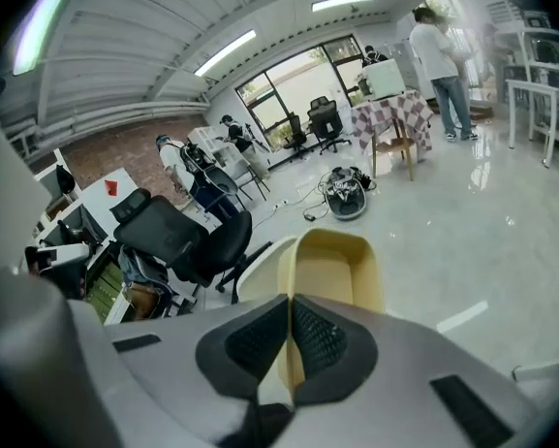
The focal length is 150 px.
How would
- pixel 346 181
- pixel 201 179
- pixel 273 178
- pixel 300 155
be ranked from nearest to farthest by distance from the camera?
pixel 346 181, pixel 201 179, pixel 273 178, pixel 300 155

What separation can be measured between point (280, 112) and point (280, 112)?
0.028m

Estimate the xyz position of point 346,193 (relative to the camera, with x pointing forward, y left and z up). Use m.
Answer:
(1.166, -0.577, 0.264)

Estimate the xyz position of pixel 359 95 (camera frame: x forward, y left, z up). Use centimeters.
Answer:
(281.6, -213.4, 351.8)

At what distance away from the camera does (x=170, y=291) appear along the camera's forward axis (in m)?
0.850

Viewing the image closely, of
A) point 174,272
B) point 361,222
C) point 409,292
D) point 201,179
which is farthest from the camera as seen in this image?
point 201,179

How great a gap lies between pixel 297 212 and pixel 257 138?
3.436 metres

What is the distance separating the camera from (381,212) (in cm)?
94.7

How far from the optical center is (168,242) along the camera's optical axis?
34.29 inches

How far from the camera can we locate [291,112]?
3135 mm

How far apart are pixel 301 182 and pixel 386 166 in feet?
4.010

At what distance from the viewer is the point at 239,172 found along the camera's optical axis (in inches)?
97.30

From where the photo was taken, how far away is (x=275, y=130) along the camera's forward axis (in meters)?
3.860

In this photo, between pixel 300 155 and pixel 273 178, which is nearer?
pixel 273 178

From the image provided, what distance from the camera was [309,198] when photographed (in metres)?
1.696

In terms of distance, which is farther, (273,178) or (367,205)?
(273,178)

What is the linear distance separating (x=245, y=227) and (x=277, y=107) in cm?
415.3

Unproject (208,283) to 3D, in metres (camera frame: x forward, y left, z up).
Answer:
(0.778, 0.412, -0.345)

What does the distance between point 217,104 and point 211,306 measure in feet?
15.532

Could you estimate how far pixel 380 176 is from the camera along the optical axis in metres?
1.261

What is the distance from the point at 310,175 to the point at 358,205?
133.7 cm

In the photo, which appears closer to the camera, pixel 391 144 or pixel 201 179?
pixel 391 144

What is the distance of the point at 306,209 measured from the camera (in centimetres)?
153.7
